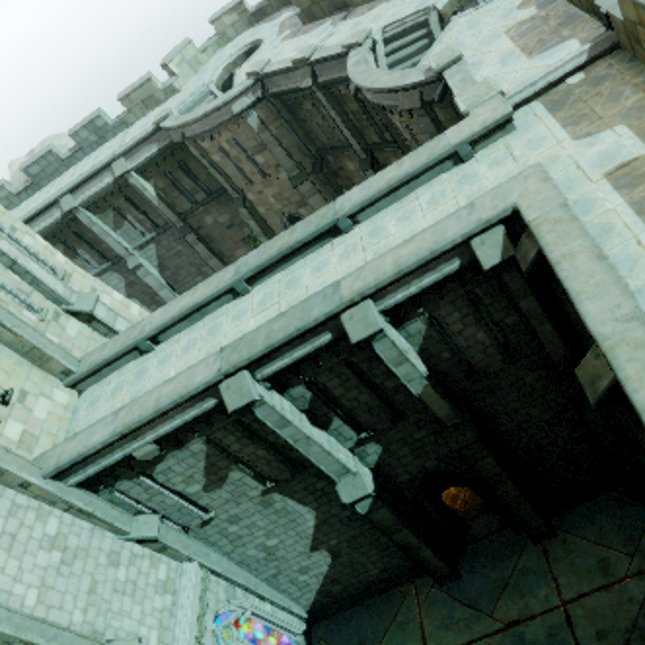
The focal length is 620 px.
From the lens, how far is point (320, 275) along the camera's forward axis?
1502 cm

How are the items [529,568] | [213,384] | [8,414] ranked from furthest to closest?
[529,568] > [8,414] > [213,384]

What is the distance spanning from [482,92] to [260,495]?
11979 mm

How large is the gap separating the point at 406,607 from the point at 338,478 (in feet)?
19.5

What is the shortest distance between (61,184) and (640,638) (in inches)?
1344

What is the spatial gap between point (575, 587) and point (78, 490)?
13154 mm

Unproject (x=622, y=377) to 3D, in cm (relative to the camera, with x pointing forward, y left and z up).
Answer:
(779, -396, -71)

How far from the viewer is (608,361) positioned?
807cm

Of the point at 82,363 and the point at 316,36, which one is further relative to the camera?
the point at 316,36

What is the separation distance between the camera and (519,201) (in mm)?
11313

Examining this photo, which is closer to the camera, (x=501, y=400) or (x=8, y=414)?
(x=501, y=400)

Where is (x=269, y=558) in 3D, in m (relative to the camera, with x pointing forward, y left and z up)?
(19.15, 1.45, -6.97)

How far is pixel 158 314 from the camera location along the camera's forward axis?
17512 mm

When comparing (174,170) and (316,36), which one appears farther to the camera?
(174,170)

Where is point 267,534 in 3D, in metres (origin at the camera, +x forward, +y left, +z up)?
(18.46, 1.46, -6.06)

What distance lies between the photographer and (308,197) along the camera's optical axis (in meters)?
31.1

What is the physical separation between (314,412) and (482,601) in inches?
316

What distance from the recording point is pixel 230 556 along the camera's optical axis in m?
19.0

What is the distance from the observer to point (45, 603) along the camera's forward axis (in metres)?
14.7

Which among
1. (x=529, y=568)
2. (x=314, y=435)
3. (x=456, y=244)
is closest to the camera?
(x=456, y=244)

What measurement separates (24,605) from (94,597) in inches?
66.4

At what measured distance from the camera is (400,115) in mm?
20160

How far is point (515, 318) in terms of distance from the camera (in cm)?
1376
